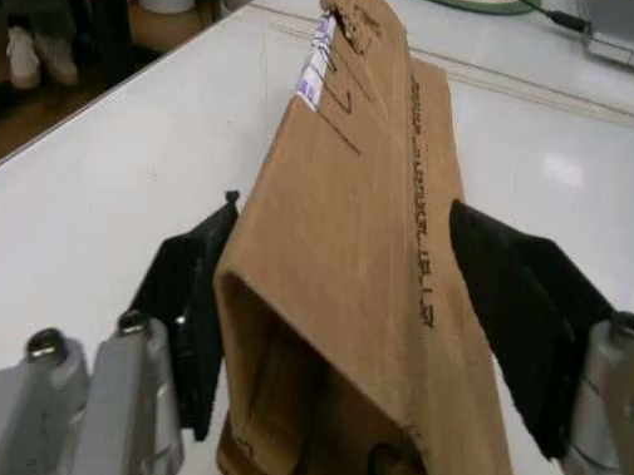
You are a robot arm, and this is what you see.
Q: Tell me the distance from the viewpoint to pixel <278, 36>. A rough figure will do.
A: Depth: 0.33 metres.
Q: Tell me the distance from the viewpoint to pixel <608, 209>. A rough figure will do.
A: Depth: 0.24 metres.
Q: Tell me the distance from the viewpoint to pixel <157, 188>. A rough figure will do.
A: Depth: 0.20 metres.
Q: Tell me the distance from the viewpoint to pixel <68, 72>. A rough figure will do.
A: Depth: 1.63 metres.
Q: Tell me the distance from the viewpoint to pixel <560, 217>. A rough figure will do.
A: Depth: 0.23 metres.
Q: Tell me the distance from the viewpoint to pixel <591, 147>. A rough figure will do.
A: Depth: 0.28 metres.
